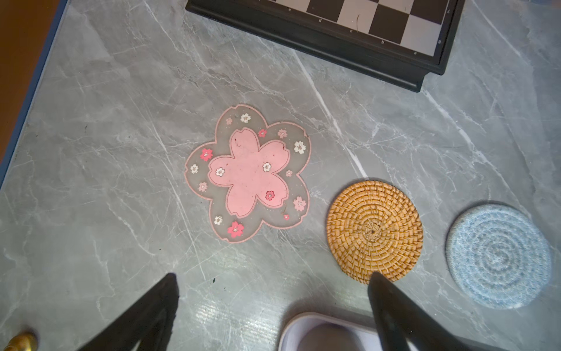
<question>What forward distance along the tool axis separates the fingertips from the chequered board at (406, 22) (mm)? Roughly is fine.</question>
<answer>196 millimeters</answer>
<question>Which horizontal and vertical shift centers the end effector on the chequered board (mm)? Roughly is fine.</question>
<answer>143 millimeters right; 128 millimeters up</answer>
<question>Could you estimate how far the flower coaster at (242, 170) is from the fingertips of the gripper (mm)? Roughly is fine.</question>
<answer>157 millimeters</answer>
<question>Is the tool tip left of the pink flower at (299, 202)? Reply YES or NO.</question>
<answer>YES</answer>
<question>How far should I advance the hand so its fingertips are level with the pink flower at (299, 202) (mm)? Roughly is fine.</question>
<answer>129 millimeters</answer>
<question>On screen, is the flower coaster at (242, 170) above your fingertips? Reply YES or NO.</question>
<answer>YES</answer>
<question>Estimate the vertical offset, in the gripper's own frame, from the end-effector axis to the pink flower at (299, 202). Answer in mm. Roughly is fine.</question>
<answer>46 millimeters down</answer>
